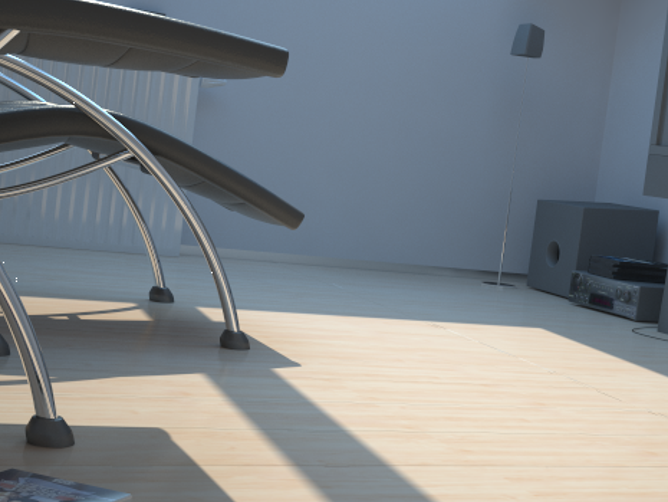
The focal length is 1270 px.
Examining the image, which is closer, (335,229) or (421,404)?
(421,404)

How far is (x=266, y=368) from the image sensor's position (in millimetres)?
2994

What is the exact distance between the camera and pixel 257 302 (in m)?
4.17

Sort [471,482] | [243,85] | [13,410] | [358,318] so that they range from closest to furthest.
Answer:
[471,482] < [13,410] < [358,318] < [243,85]

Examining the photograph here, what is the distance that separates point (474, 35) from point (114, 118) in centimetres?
305

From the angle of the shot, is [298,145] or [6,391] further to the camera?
[298,145]

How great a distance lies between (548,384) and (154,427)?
124cm

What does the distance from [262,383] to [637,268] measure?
8.69 feet

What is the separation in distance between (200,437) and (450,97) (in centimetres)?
377

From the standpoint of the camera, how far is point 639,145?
5.83 meters

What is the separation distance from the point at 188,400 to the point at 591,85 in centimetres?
398

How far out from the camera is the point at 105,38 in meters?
2.13

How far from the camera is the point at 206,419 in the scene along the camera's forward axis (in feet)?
7.90

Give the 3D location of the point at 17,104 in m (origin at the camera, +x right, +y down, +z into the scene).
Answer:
(-0.85, -0.40, 3.56)

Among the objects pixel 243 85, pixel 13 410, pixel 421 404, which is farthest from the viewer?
pixel 243 85

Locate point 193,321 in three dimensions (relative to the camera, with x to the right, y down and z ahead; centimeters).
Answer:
(-38, 19, 361)

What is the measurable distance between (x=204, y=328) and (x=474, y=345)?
0.80m

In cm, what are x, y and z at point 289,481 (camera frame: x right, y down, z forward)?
(-7, 36, 203)

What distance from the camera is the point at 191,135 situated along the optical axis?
5277 millimetres

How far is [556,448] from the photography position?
8.10 ft

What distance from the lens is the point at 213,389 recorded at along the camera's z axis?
2695mm

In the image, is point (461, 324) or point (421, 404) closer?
point (421, 404)

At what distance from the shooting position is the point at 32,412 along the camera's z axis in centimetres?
232
